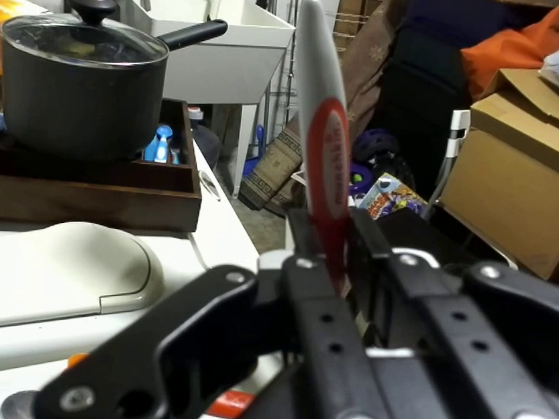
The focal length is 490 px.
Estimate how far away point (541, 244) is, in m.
1.59
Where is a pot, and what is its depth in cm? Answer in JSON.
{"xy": [84, 64], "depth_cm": 51.5}
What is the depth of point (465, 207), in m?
1.82
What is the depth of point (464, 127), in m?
1.75
